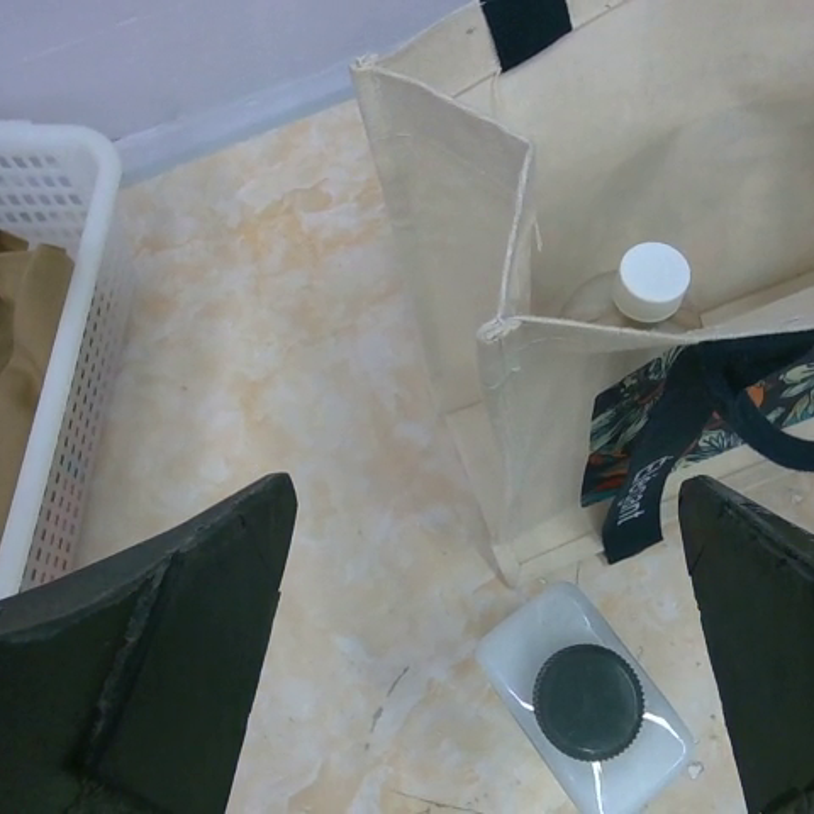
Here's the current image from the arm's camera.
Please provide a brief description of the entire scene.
An open cream-coloured fabric bag with dark straps stands on a marbled floor and holds a container with a white cap. A pale container with a dark, round cap is in front of the bag, and a white perforated basket holding brown material is at the left. Two dark gripper fingers extend into the view from the lower edges.

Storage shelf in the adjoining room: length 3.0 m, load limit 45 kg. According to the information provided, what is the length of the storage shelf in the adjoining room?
3.0 m

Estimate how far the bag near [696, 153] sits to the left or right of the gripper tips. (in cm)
right by 11.7

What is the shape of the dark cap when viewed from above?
The dark cap is circular.

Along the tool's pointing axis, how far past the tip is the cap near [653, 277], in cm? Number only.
14.0

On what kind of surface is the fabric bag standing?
A beige, marbled floor

